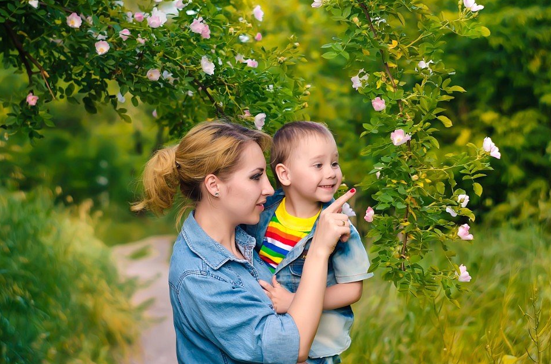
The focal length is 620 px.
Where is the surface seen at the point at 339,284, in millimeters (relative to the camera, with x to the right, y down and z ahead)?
(219, 352, 2119)

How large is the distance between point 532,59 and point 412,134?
4.01 m

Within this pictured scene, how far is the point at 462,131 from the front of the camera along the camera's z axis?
5.59 meters

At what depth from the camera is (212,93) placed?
8.86 feet

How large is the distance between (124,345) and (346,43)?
153 inches

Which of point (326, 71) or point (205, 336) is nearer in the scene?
point (205, 336)

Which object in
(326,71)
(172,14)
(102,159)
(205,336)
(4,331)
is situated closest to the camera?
(205,336)

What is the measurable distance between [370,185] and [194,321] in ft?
2.38

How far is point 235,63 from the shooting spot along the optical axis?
263cm

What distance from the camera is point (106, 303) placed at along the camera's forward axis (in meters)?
5.42

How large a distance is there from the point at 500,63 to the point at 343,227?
14.5ft

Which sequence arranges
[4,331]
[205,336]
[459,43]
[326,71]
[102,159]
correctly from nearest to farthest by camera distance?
[205,336] → [4,331] → [459,43] → [326,71] → [102,159]

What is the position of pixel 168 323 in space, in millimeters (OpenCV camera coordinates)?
(-1088, 1436, 6270)

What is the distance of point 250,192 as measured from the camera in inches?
81.1

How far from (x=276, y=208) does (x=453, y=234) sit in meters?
0.66

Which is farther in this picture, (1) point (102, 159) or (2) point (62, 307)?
(1) point (102, 159)

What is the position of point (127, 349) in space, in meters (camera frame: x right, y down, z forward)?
(-1.24, 1.42, 5.22)

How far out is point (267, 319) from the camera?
1.89 m

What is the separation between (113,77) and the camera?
275 cm

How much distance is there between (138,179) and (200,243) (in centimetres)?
56

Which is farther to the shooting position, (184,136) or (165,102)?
(165,102)

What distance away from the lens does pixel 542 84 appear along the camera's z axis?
17.7 ft

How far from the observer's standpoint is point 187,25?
8.83 ft
